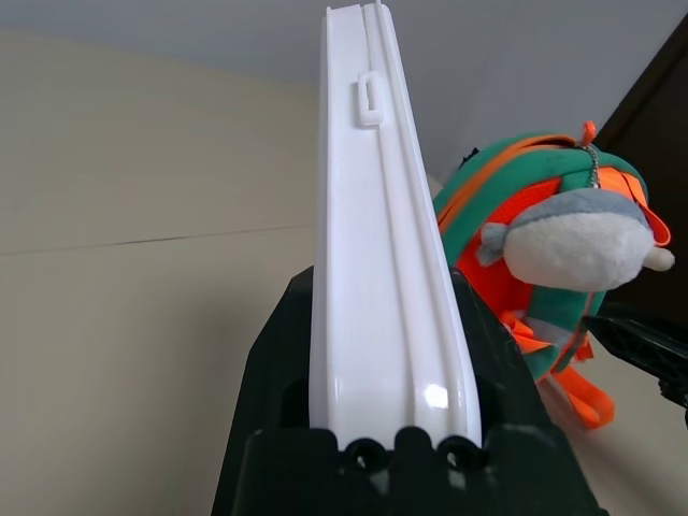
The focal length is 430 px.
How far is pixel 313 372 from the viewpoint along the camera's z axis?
0.246ft

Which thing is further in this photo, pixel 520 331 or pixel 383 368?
pixel 520 331

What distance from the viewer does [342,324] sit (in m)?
0.077

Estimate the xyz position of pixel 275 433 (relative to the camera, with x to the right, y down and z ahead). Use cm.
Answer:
(-1.1, 2.6, 6.4)

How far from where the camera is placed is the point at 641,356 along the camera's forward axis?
31.7 centimetres

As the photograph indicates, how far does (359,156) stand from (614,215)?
0.224 meters

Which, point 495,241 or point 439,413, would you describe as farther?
point 495,241

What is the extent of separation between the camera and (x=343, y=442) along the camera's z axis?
0.066 m

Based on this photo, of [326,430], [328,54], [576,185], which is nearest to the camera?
[326,430]

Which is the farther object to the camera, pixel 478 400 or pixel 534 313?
pixel 534 313

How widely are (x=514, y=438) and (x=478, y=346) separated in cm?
1.9

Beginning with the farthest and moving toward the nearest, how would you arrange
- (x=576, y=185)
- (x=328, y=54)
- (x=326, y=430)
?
(x=576, y=185)
(x=328, y=54)
(x=326, y=430)

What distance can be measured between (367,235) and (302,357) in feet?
0.092

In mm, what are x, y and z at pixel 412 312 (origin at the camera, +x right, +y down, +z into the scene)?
(12, 9, 77)

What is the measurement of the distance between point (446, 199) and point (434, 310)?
307 millimetres

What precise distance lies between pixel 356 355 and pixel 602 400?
45.6 centimetres

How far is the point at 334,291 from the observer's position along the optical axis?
3.22 inches

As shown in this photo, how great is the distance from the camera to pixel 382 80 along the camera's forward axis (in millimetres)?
123

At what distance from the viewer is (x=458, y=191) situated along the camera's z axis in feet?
1.167

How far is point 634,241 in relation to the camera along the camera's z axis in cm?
25.6

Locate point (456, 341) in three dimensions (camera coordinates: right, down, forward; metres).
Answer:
(0.019, 0.014, 0.073)

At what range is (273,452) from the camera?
0.061 meters
